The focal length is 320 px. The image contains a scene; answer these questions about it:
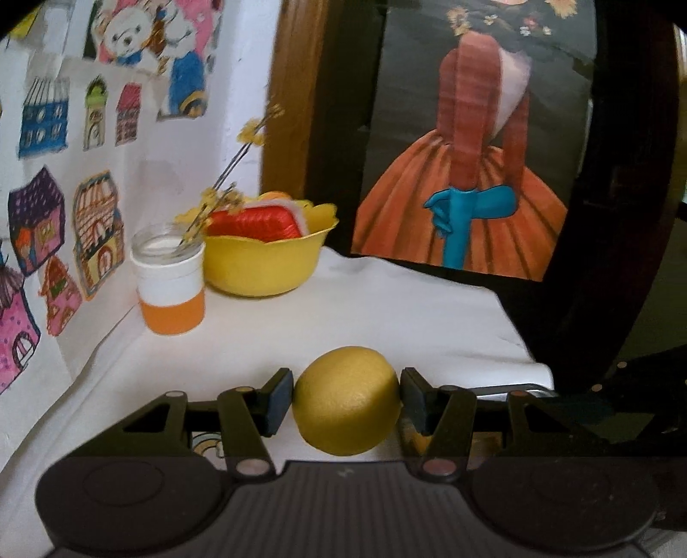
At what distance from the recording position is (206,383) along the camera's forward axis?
0.272 m

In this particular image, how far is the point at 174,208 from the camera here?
364mm

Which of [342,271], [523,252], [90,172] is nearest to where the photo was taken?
[90,172]

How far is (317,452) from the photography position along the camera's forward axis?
0.231m

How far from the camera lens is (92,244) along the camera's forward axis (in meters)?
0.212

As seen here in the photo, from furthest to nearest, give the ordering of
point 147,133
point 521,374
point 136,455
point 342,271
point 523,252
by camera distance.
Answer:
point 523,252
point 342,271
point 521,374
point 147,133
point 136,455

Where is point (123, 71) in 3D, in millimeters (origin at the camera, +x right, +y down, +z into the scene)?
(-208, -211, 182)

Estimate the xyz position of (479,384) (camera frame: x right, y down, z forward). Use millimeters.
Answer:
(144, 94, 315)

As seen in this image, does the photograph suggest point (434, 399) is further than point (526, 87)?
No

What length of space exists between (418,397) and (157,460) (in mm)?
96

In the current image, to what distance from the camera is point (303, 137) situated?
0.474 m

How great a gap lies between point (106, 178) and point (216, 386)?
22.4 cm

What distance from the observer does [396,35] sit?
533mm

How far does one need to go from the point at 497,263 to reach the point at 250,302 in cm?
70.0

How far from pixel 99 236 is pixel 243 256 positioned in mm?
162

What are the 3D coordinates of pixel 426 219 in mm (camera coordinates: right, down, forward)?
(199, -197, 764)

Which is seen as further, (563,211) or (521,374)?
(563,211)

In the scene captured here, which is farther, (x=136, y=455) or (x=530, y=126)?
(x=530, y=126)

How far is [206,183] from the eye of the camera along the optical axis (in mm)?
443

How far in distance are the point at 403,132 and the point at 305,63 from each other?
0.318m

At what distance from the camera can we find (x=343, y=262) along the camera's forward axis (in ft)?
1.774

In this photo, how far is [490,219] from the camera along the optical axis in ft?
2.484

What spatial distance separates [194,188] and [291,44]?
284 mm
